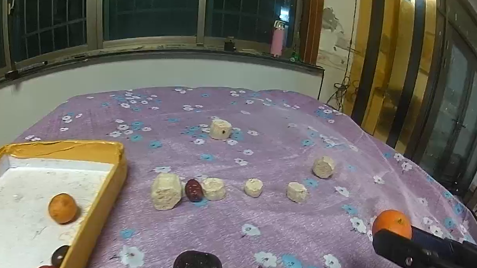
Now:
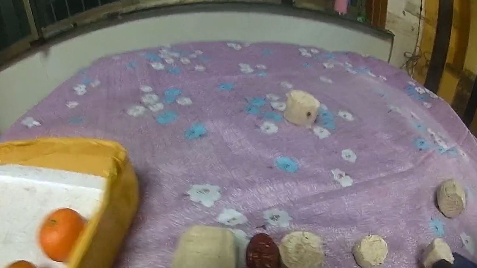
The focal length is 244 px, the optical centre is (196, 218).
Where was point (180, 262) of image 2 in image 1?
[154, 184]
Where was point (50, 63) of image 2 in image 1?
[20, 97]
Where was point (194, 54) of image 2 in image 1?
[151, 97]
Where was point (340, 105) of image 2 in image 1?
[250, 127]
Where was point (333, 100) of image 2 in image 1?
[246, 125]
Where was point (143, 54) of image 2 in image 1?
[112, 96]
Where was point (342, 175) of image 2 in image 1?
[241, 161]
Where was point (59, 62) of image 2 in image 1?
[28, 97]
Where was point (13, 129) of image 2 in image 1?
[18, 142]
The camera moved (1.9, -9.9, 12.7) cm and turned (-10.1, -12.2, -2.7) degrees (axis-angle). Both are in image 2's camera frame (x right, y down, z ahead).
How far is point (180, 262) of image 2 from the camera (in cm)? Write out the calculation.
Same point in image 1: (154, 184)
Lens distortion: small
Corrected for the turn = (154, 184) rotated by (10.1, 12.2, 2.7) degrees = (209, 138)
Disparity in y = 138 − 262 = -124 px
Pixels from centre = 138 − 218 = -80 px
Depth = (focal length × move down − pixels from centre × move ahead) / disparity = (244 × (-9.9) − (-80) × 12.7) / (-124) = (-2415.6 − (-1016)) / (-124) = -1399.6 / (-124) = 11.3 cm
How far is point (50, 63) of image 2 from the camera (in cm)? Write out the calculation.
Same point in image 1: (20, 97)
Lens distortion: too large to triangulate
Depth by eye ≈ 98.1 cm
